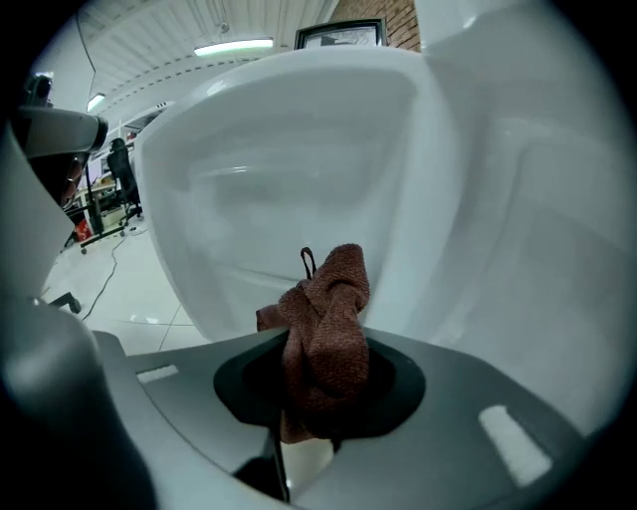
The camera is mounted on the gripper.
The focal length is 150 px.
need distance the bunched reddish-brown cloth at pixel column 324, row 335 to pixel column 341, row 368 1.9 cm
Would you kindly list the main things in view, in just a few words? Brown cloth, gripper, white basin, office chair, picture frame, ceiling light
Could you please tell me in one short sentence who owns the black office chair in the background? I'm sorry, but I can't tell who owns the chair from this photo.
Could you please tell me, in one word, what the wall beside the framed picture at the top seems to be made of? Brick
